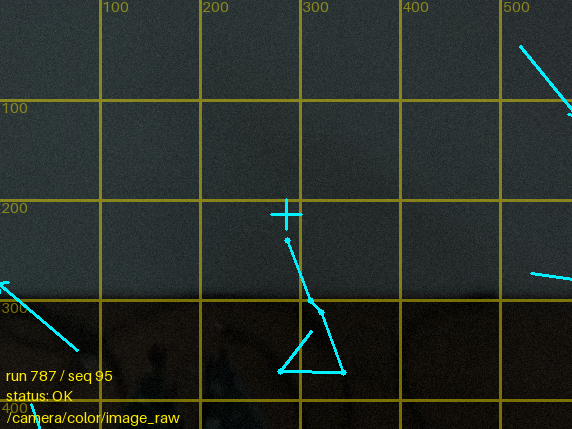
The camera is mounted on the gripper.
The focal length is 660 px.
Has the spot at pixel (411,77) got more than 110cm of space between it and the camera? no
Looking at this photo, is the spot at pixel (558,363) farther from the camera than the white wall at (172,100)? yes
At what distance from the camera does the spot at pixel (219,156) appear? It's 50.4cm away.
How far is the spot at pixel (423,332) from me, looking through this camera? I'd estimate 65.6cm.
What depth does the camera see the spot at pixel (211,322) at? The depth is 62.2cm.
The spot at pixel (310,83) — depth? I'd say 46.5cm.
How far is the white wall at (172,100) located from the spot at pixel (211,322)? Roughly 24.7cm.
